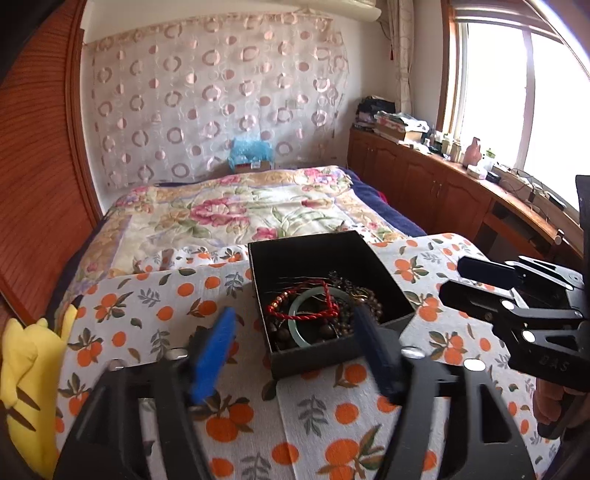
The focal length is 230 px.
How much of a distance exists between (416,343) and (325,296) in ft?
0.379

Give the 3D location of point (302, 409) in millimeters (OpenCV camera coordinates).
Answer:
(6, 131, 156)

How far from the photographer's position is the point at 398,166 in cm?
153.1

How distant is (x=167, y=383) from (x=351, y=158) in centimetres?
233.1

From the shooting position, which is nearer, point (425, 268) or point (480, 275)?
point (480, 275)

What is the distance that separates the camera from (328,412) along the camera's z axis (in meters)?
0.154

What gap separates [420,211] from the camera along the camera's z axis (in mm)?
1418

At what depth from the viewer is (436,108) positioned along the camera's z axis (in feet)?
4.422

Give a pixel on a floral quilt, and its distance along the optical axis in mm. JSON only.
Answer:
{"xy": [257, 206], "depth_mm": 1017}

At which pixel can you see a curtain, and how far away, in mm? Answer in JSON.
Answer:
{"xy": [207, 99], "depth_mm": 1428}

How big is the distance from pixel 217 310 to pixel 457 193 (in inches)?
56.38

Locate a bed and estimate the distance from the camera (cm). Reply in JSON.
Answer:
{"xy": [236, 210], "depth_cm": 98.2}

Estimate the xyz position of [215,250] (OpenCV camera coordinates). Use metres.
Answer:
(-0.249, -0.003, 0.680)

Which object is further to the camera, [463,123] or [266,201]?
[463,123]

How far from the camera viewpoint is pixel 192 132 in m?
1.551

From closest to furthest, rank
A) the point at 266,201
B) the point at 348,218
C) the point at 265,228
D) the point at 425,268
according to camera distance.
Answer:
the point at 425,268
the point at 265,228
the point at 348,218
the point at 266,201

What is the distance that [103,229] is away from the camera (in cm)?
75.9

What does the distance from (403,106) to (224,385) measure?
87.81 inches

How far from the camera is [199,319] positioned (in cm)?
21.9

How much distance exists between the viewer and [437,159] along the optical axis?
3.910 ft

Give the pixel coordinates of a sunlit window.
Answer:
(516, 81)
